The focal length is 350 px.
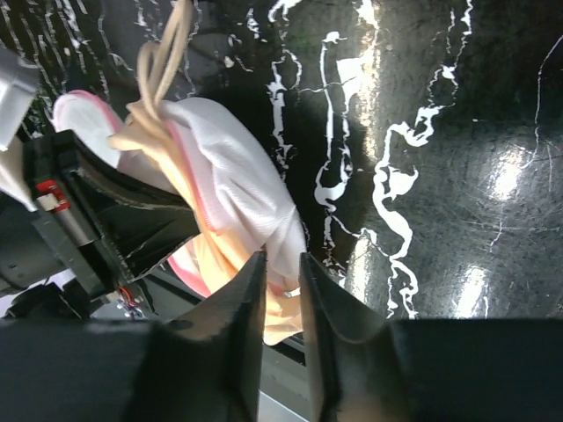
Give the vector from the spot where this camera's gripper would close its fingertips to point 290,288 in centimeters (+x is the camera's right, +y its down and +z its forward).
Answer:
(0.5, 2.7, 6.8)

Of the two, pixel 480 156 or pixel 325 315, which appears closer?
pixel 325 315

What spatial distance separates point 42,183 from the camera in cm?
17.9

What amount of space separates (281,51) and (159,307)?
17.69 inches

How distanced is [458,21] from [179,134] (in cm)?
14.4

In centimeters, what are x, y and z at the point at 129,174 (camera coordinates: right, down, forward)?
(-11.1, -2.9, 24.6)

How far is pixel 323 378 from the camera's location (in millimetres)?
83

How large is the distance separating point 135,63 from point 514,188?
0.260m

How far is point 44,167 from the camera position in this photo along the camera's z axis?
185mm

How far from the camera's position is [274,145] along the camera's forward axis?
223 millimetres

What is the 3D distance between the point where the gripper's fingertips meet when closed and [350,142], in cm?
8.2

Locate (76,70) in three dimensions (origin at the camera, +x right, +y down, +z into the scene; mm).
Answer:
(-188, -130, 307)

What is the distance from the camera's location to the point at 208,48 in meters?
0.211

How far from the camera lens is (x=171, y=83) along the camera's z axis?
9.71 inches

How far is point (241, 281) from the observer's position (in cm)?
10.8

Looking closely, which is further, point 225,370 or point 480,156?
point 480,156

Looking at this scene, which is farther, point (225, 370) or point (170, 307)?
point (170, 307)

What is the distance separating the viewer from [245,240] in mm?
190

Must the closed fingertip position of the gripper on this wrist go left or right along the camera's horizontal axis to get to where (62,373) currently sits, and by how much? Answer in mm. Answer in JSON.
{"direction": "left", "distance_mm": 19}

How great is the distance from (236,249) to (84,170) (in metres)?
0.096

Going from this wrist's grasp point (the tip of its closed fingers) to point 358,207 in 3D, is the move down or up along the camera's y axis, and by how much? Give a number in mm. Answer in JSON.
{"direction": "up", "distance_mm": 24}

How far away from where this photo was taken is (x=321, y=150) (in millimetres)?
205

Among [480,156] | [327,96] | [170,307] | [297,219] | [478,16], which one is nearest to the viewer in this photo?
[478,16]

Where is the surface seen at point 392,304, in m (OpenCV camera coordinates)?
(0.075, 0.063, 0.240)

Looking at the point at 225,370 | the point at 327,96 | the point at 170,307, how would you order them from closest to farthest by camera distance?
the point at 225,370 < the point at 327,96 < the point at 170,307

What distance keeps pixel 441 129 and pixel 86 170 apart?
18.8 centimetres

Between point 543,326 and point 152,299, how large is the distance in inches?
21.69
